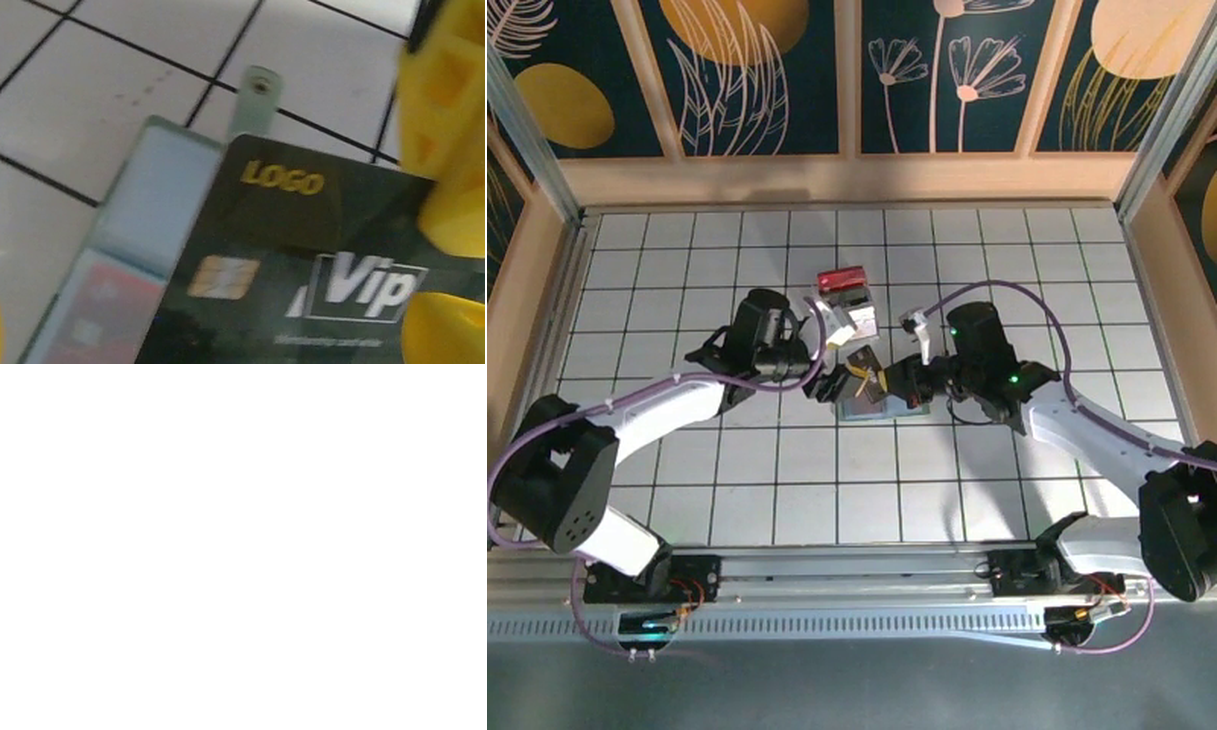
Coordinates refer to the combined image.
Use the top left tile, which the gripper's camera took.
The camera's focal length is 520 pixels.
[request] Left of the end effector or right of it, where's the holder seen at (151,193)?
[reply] My answer: left.
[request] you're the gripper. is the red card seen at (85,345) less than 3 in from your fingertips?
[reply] nope
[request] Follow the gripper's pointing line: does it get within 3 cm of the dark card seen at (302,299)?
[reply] yep
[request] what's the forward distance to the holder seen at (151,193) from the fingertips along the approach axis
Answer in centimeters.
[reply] Around 13.3 cm to go.
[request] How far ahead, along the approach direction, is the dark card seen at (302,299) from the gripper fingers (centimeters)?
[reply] Around 0.6 cm forward.
